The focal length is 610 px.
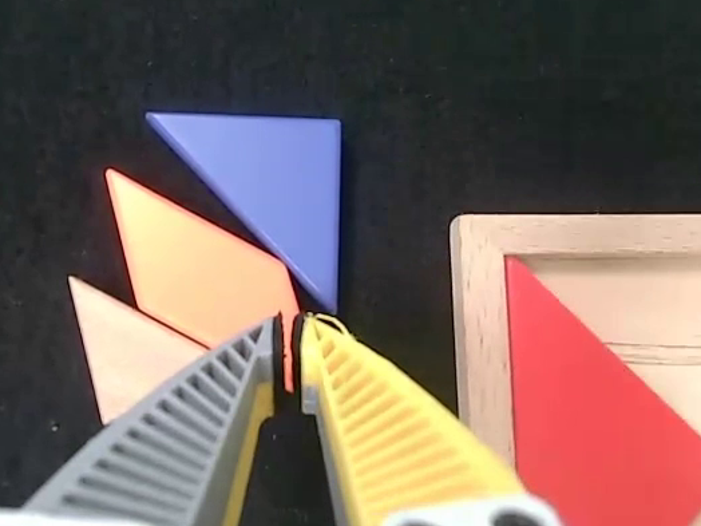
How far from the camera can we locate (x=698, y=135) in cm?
16.6

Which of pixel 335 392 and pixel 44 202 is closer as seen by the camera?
pixel 335 392

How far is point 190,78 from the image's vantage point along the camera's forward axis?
0.505 feet

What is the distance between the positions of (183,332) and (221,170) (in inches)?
1.54

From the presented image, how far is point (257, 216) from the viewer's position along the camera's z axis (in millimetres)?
142

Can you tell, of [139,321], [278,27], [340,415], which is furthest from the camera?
[278,27]

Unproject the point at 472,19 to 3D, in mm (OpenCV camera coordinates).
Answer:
(33, -66, 165)

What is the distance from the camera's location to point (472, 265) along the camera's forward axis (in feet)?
0.48

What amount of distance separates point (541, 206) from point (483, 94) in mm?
33

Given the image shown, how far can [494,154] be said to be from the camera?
159 mm

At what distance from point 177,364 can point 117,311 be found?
0.74 inches

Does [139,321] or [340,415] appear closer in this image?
[340,415]

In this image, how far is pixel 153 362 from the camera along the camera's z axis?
13.6 centimetres

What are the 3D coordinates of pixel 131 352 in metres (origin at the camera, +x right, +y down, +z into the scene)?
(-0.050, 0.020, 0.136)

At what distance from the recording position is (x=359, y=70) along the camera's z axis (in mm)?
159

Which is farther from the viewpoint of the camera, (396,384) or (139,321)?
(139,321)

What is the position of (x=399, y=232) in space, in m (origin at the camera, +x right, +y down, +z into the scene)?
(0.012, -0.008, 0.154)

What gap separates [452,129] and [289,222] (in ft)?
0.17

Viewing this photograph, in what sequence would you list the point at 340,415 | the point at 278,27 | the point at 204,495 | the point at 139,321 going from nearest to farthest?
the point at 204,495 → the point at 340,415 → the point at 139,321 → the point at 278,27

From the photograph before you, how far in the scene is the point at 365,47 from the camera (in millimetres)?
160

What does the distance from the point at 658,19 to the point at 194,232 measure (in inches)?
5.43

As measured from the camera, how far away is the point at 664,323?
0.15 meters

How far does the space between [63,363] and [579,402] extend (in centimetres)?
11.8
